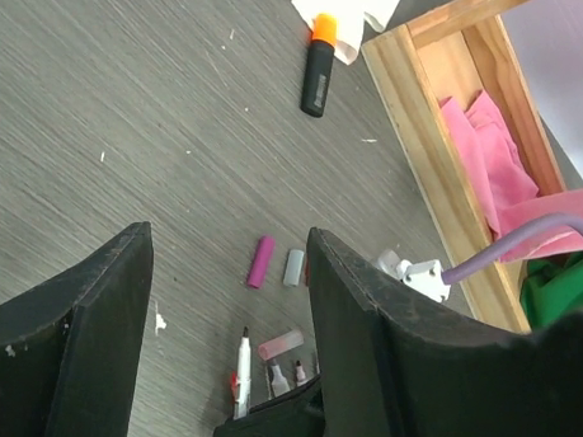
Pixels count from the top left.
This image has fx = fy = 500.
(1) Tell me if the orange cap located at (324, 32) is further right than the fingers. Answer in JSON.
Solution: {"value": true}
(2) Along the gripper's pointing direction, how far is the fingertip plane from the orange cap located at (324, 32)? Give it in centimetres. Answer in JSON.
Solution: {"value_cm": 33.8}
